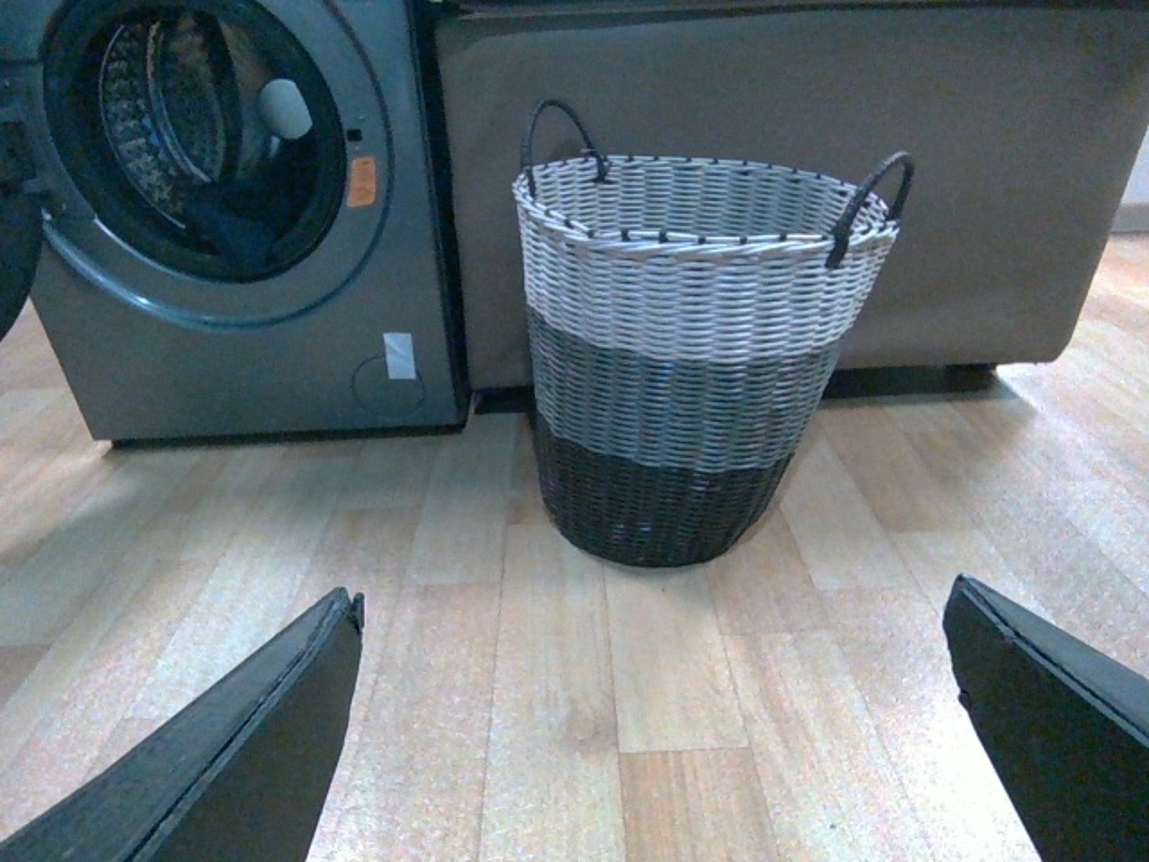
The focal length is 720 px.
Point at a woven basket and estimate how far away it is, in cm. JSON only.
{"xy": [701, 286], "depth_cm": 68.7}
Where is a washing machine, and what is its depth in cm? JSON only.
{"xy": [316, 297], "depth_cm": 96.8}
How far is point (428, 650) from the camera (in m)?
0.763
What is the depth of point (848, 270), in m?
0.682
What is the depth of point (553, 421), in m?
0.831
